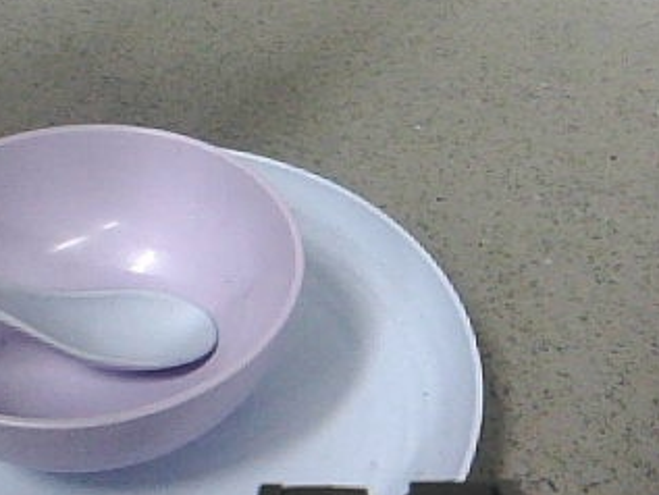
What distance separates point <454, 40> from the camera? Give it in centimetres.
Answer:
roughly 55.8cm
Does the camera see point <412, 115> at a greater distance than point <269, 466>? Return a boolean.
Answer:
true
Estimate, in the real 3D scene, the distance from point <383, 169> to point <129, 25>. Give it in centimetres.
Answer:
roughly 16.7cm
